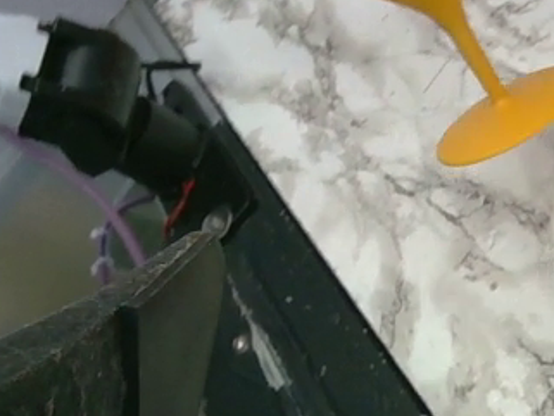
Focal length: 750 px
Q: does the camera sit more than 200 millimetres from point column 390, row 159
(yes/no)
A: yes
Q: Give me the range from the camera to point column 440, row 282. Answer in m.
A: 0.423 metres
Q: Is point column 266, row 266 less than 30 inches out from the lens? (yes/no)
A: yes
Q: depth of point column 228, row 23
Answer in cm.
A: 69.3 centimetres
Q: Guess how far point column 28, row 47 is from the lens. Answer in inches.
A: 20.7 inches
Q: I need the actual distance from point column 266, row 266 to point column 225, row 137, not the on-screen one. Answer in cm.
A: 14.0 centimetres
